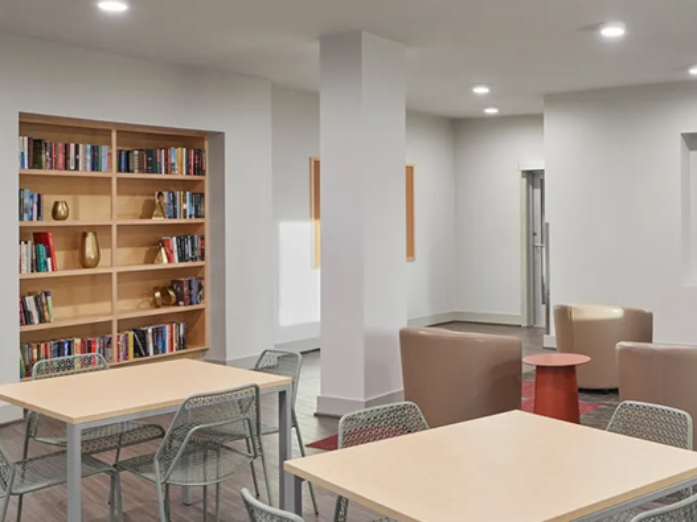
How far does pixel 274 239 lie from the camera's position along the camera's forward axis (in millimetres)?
9167

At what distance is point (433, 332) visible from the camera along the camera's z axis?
5.56 metres

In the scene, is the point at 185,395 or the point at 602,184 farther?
the point at 602,184

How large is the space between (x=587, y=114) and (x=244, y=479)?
6375 mm

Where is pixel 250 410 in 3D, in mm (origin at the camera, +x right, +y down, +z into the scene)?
(-470, 718, 4013)

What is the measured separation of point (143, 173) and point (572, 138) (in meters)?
4.85

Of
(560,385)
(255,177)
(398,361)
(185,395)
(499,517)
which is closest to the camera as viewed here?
(499,517)

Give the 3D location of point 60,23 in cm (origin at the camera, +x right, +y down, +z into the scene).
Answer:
(-207, -171, 603)

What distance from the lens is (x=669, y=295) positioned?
29.6 feet

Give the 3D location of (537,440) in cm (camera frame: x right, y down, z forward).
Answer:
(65, 62, 285)

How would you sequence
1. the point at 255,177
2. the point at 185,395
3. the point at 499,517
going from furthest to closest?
the point at 255,177 → the point at 185,395 → the point at 499,517

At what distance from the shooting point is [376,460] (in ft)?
8.61

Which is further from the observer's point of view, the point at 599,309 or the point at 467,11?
the point at 599,309

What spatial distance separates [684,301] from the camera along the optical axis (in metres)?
8.95

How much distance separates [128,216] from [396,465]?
19.3 feet

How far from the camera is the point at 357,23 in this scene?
19.8ft

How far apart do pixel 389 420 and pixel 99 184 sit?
16.9 ft

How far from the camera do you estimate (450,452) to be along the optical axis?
271 cm

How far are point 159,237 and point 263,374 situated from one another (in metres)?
4.40

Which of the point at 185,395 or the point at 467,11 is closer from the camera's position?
the point at 185,395

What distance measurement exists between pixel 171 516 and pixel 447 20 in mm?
3838

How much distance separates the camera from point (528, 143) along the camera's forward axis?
11567mm

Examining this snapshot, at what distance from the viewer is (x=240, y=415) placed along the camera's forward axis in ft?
12.6
